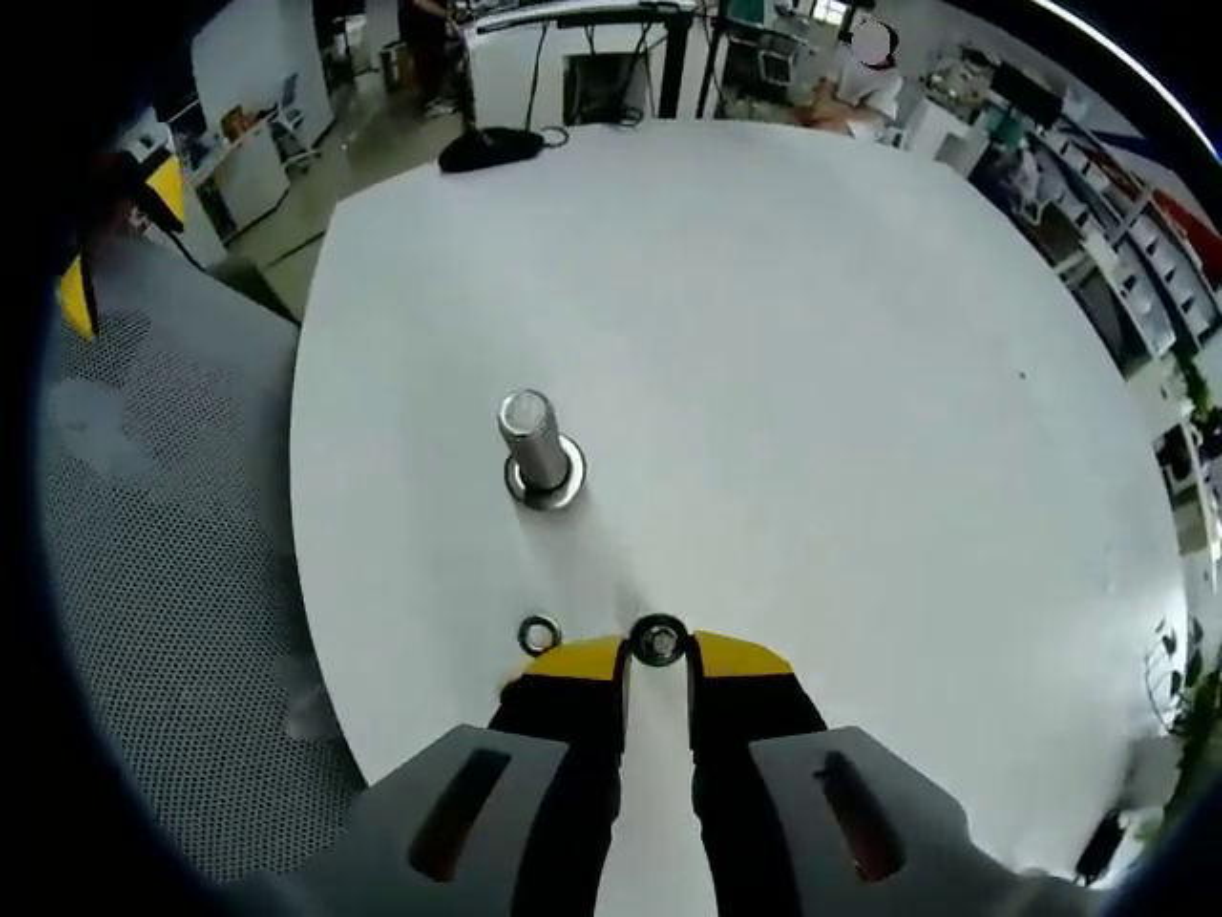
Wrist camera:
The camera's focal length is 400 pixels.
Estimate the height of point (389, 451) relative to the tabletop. 0.0 cm
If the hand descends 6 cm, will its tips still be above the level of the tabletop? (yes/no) no
